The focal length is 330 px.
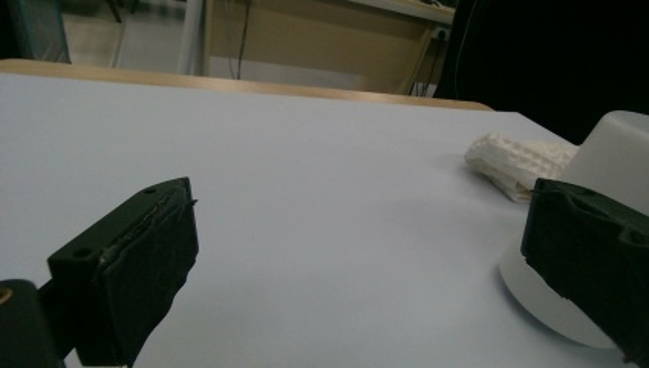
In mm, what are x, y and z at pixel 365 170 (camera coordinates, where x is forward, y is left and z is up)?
(325, -40, 13)

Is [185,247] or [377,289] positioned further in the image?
[377,289]

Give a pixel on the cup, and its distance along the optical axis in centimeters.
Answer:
[605,175], 18.3 centimeters

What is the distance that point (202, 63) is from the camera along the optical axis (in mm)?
1567

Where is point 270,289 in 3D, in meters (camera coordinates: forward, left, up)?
(0.193, 0.032, -0.061)

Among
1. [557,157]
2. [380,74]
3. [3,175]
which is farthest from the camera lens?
[380,74]

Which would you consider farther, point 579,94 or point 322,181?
point 579,94

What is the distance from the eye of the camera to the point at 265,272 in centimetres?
20.1

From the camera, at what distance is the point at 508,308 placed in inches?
8.88

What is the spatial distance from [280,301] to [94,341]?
0.441ft

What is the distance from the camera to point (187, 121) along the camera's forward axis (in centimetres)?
31.9

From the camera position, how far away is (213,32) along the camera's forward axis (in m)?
1.475

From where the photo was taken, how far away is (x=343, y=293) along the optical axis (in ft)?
0.666

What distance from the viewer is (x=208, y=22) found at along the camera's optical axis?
1443 millimetres

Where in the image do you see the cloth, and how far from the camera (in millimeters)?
[515, 158], 321 millimeters

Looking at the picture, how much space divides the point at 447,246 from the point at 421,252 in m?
0.028

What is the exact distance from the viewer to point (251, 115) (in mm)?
360

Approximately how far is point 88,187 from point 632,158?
32.3cm

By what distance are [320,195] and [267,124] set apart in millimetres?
119
